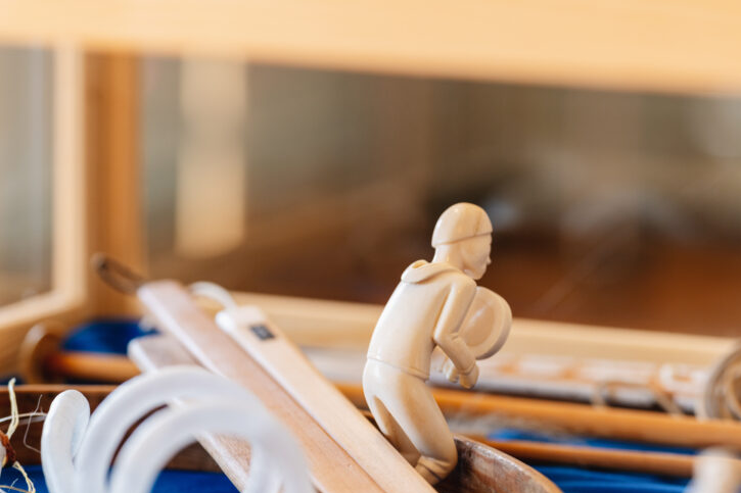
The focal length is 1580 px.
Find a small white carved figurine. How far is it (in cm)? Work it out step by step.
Location: (428, 328)
Endpoints: (404, 456), (471, 205)
Size in the image = √((471 - 404)² + (456 - 205)²) = 260 px
Physical size ≈ 9.4 cm
Distance from the camera = focal length · physical size / size in the image = 1580 · 9.4 / 260 = 57.1 cm
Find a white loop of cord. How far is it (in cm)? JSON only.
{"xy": [141, 466], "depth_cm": 45.6}
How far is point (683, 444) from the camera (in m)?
0.744
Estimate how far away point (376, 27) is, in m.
1.014
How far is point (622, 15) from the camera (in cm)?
97.7
